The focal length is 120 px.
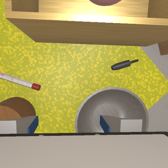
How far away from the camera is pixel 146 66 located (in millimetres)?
186

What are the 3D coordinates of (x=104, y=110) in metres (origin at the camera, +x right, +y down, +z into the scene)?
(0.031, 0.041, 0.183)

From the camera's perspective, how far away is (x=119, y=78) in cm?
18.4

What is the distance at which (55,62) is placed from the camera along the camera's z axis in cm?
17.0

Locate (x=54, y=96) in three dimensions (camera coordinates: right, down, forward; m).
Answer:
(-0.044, 0.018, 0.176)

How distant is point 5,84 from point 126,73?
7.16 inches

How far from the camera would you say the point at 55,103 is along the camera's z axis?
0.177m

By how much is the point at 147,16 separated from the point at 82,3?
94 mm

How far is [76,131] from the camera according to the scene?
153 mm

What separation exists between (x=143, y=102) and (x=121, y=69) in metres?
0.064

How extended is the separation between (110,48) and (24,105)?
14.6cm

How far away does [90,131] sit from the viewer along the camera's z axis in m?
0.179

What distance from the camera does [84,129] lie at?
172 mm

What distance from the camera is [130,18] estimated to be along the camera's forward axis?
9.7 centimetres

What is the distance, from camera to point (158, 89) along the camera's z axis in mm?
193

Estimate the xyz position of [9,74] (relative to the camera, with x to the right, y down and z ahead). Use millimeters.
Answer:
(-109, -13, 165)
